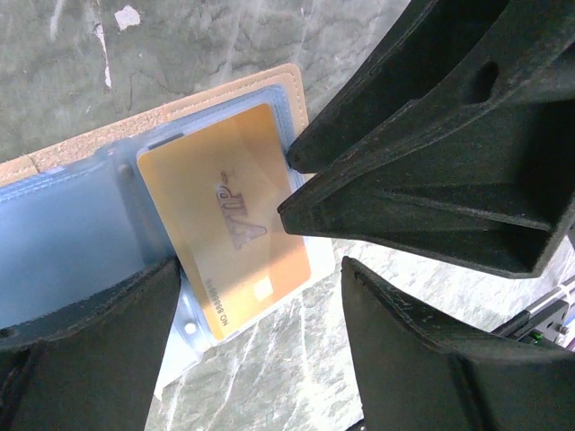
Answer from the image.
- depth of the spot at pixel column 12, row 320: 11.4 cm
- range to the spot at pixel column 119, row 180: 12.6 cm
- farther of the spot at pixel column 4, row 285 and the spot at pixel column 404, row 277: the spot at pixel column 404, row 277
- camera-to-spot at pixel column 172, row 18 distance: 12.4 cm
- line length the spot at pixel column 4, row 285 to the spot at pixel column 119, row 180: 4.6 cm
